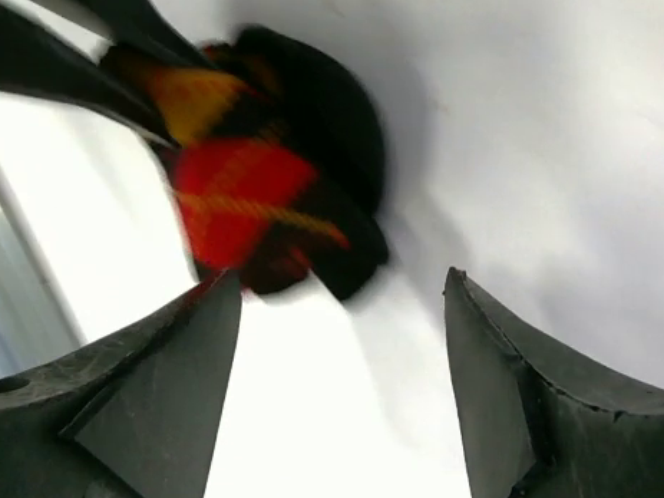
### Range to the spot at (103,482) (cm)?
Approx. 7.7 centimeters.

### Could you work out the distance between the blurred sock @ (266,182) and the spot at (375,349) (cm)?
Approx. 8.7 centimeters.

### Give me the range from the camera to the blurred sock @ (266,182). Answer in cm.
Approx. 15.5 centimeters.

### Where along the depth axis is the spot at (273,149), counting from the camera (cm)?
Approx. 15.7 centimeters.

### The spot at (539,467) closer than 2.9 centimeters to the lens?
Nope.

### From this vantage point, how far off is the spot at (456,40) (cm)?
Approx. 16.0 centimeters.

